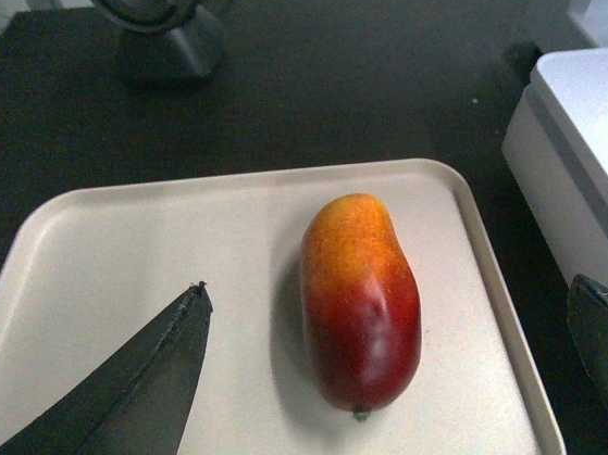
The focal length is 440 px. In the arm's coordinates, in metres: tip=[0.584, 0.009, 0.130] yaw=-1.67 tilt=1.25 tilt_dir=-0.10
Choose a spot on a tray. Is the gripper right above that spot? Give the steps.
Tray: at (101, 258)
Spot straight below the gripper: (372, 449)
Offset right in the picture: about -0.172 m
Offset up in the picture: about 0.113 m
Picture right, in the arm's axes = (cos(yaw), sin(yaw)) = (cos(-1.67), sin(-1.67)) = (-0.099, -0.995)
Picture up, in the arm's axes = (-sin(yaw), cos(yaw)) = (0.995, -0.099)
Move = offset right * picture right + offset up * picture up = -0.172 * (-0.099, -0.995) + 0.113 * (0.995, -0.099) = (0.129, 0.160) m
New position = tip + move = (0.584, 0.009) + (0.129, 0.160) = (0.713, 0.169) m
Length of the move = sqrt(0.129^2 + 0.160^2) = 0.206 m
Lined up (within 0.02 m)? 0.206 >= 0.02, so no
